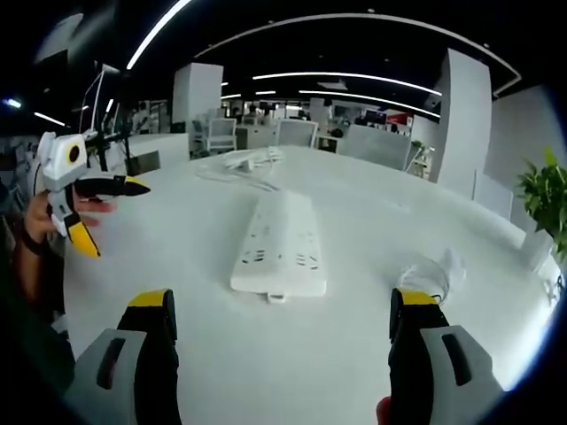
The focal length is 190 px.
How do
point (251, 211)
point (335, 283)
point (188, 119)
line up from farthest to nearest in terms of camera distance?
point (188, 119), point (251, 211), point (335, 283)

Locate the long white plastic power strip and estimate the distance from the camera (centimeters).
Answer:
(277, 243), 19.4 centimeters

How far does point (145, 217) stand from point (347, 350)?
0.35m

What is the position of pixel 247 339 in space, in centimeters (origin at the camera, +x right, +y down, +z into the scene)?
(-2.7, 10.4, 12.6)

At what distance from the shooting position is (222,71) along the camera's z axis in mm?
3765

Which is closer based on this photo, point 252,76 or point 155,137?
point 155,137

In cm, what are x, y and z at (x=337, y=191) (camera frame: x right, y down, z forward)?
(13.7, -5.2, 44.6)

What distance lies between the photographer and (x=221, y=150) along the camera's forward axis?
9.236 ft

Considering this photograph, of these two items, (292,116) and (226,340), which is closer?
(226,340)

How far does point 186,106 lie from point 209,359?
4955 millimetres

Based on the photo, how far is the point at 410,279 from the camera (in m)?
0.18

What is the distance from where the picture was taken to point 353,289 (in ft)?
0.60

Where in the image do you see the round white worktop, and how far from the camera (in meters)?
(177, 293), 0.156 meters

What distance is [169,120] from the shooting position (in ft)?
13.57

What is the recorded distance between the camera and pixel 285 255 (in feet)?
0.59

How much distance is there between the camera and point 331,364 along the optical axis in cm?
10.8

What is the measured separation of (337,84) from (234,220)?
518.6 cm

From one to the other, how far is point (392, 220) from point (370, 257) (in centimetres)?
14.7

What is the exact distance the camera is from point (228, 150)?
9.317 feet
